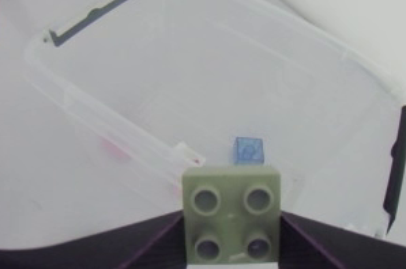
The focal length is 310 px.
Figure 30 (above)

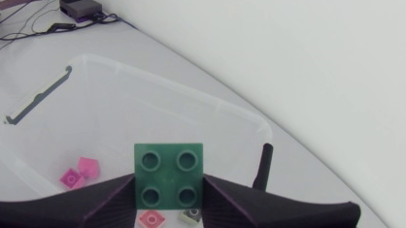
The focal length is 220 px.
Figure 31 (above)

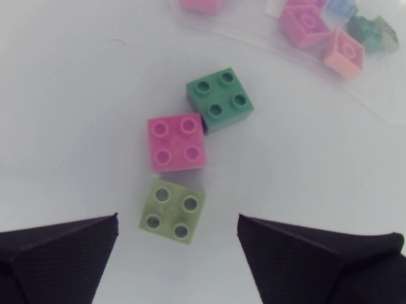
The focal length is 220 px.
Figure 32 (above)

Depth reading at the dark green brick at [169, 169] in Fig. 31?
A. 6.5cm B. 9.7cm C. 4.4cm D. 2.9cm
B. 9.7cm

